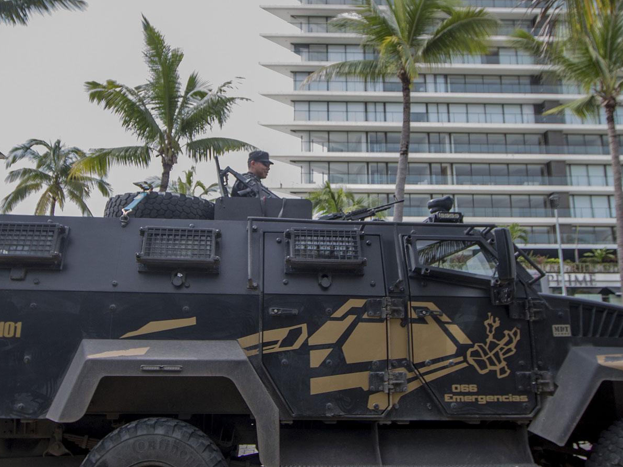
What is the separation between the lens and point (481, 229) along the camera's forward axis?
4.56m

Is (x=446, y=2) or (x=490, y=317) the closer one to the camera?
(x=490, y=317)

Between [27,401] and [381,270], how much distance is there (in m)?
2.40

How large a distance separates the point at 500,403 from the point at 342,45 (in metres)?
50.7

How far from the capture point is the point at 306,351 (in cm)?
414

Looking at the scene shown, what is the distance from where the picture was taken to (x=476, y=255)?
14.9 ft

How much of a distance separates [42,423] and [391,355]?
2277 mm

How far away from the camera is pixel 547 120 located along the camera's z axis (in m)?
51.5

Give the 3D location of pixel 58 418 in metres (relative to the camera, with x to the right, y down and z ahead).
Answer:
(-1.47, 1.06, 3.71)

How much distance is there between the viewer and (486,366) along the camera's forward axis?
14.2 feet

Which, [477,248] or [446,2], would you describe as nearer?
[477,248]

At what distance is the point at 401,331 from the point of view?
4281 millimetres

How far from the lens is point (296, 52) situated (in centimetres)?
5224

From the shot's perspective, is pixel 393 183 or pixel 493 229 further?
pixel 393 183

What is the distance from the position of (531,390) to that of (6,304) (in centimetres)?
346

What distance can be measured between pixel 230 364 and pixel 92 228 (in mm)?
1344

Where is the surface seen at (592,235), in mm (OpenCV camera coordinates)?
(21603, 39, 49970)

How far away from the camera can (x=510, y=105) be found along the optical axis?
52.0 meters

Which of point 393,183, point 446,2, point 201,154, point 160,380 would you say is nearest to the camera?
point 160,380

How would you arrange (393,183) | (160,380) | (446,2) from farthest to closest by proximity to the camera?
(393,183) > (446,2) > (160,380)

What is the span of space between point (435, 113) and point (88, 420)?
49.5m

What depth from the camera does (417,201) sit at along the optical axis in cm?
4808

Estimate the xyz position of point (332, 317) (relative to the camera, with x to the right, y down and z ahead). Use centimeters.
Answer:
(13, 54, 421)
